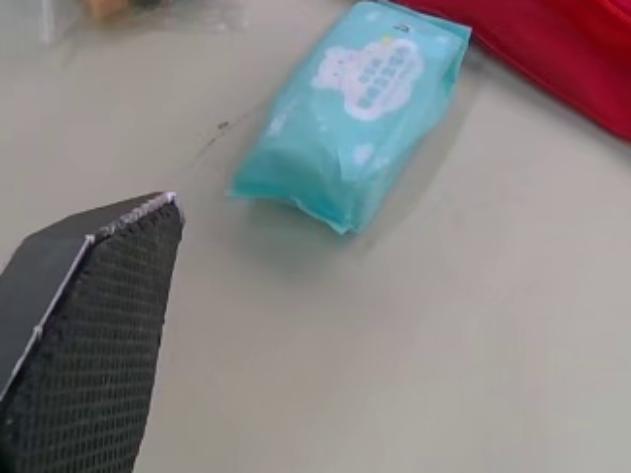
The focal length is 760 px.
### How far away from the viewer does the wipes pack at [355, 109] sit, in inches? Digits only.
10.0

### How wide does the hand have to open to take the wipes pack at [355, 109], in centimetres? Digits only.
5.1

